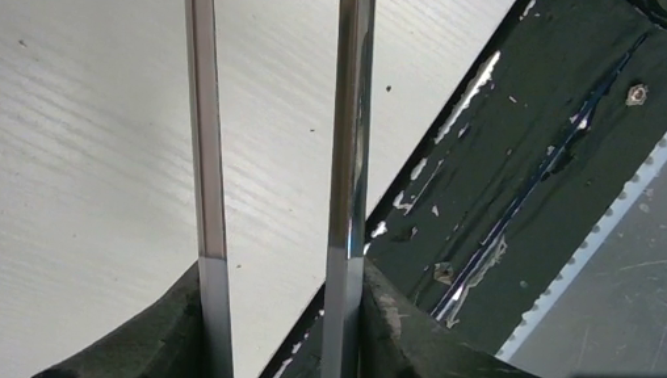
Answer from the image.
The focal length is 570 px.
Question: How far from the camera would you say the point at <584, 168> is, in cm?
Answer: 29.5cm

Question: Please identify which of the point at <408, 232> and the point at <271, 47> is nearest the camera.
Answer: The point at <271, 47>

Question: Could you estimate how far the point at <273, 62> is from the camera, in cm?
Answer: 22.5cm

